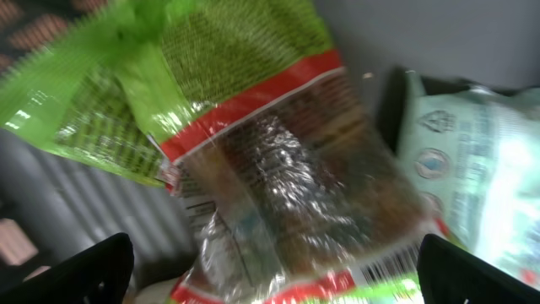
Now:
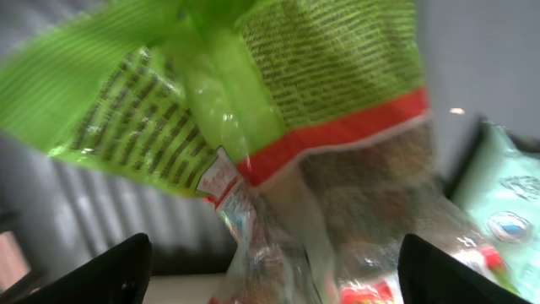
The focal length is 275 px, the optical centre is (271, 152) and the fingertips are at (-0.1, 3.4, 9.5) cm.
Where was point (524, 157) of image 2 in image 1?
[433, 94]
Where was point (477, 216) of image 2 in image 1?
[407, 161]
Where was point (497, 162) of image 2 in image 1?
[413, 105]
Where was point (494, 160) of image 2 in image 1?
[411, 104]
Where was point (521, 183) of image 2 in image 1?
[433, 118]
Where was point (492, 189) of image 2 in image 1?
[413, 130]
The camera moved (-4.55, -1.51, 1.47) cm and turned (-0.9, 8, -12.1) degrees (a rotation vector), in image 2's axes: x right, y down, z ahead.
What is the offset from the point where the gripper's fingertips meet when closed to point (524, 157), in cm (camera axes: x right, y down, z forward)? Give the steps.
Match in image 1: (433, 94)
Lens distortion: small
Corrected for the turn = (433, 94) rotated by (0.9, -8, 12.1) degrees = (394, 123)
Shift in x = 394 - 524 = -130 px
Pixels from centre = 394 - 271 = 123 px
Depth = (focal length * move right - pixels from centre * move ahead) / shift = (275 * (-4.55) - 123 * 1.47) / (-130) = (-1251.25 - 180.81) / (-130) = -1432.06 / (-130) = 11.0 cm
Right of the camera: about 10.3 cm
Down from the camera: about 0.2 cm
Offset = (right, down, depth) - fingertips = (10.3, 0.2, 11.0) - (-0.1, 3.4, 9.5) = (10.4, -3.2, 1.5) cm
Between the fingers? no
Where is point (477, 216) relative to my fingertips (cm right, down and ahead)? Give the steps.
Match in image 1: (407, 161)
Lens distortion: small
Corrected for the turn = (407, 161) rotated by (0.9, -8, 12.1) degrees = (358, 179)
Shift in x = 358 - 477 = -119 px
Pixels from centre = 358 - 271 = 87 px
Depth = (focal length * move right - pixels from centre * move ahead) / shift = (275 * (-4.55) - 87 * 1.47) / (-119) = (-1251.25 - 127.89) / (-119) = -1379.14 / (-119) = 11.6 cm
Right of the camera = (x - centre x) * depth / focal length = (477 - 271) * 11.6 / 275 = 8.7 cm
Down from the camera = (y - centre y) * depth / focal length = (216 - 152) * 11.6 / 275 = 2.7 cm
Offset = (right, down, depth) - fingertips = (8.7, 2.7, 11.6) - (-0.1, 3.4, 9.5) = (8.8, -0.7, 2.1) cm
Between the fingers? no
